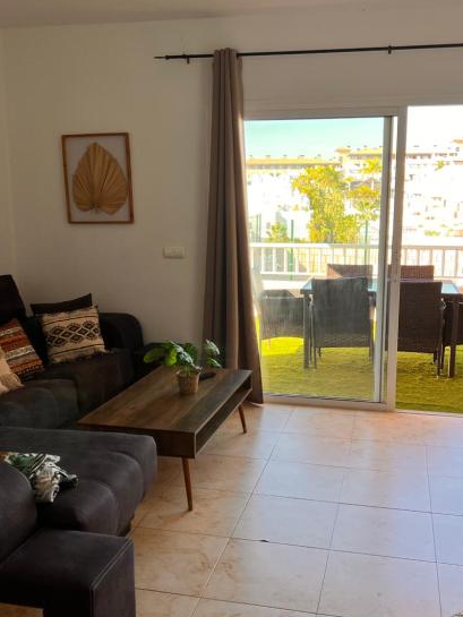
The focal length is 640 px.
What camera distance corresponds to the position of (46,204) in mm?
4768

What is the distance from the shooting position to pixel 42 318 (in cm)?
413

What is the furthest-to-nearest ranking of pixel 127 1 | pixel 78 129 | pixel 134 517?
1. pixel 78 129
2. pixel 127 1
3. pixel 134 517

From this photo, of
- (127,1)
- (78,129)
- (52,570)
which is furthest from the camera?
(78,129)

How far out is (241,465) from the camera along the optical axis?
3.60 meters

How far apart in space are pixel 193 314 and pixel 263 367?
25.7 inches

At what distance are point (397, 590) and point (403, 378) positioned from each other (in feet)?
10.6

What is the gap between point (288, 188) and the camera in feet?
14.6

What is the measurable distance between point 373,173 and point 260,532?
2.51 metres

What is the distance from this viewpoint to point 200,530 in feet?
9.57

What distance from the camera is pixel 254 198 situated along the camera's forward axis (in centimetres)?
452

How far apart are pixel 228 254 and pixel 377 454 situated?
1618 millimetres

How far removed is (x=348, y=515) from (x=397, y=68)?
276 centimetres

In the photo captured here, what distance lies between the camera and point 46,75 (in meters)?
4.60

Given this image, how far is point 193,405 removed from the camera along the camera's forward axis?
3341 millimetres

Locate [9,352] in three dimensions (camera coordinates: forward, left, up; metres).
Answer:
(3.77, 1.29, -0.26)

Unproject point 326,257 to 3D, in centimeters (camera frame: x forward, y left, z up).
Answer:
(445, -67, 36)

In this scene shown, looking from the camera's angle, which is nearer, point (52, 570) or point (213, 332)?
point (52, 570)

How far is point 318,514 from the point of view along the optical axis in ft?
10.0

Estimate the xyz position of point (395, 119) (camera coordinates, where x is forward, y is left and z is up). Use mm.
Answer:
(4146, -1074, 1236)

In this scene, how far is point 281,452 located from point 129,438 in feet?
4.17

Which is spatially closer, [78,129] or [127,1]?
[127,1]

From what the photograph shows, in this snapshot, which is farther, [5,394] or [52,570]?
[5,394]
